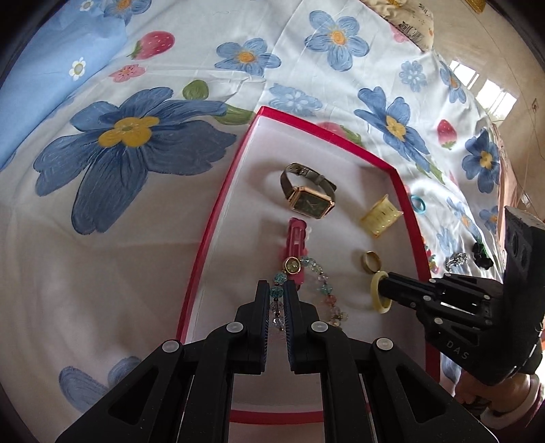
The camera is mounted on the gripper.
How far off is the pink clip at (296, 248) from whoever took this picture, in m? 0.156
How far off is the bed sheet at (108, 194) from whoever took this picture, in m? 0.154
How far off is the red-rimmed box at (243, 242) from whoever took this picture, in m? 0.154
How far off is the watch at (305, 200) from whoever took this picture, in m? 0.179
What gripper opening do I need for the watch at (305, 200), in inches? 2.2
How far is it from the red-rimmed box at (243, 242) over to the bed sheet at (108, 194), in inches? 5.7
